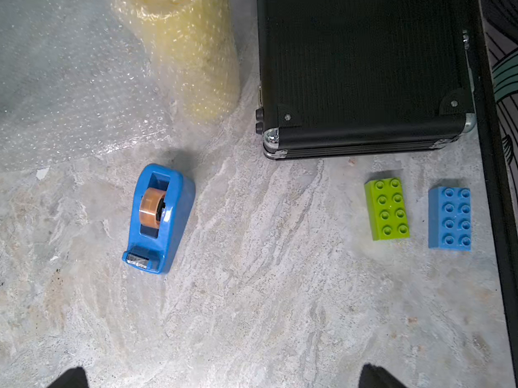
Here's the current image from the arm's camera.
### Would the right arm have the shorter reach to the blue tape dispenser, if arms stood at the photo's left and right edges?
no

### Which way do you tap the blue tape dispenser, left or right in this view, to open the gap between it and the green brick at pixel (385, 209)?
left

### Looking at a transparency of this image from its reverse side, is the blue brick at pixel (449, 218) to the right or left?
left

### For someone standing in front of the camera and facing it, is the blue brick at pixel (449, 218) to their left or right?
left

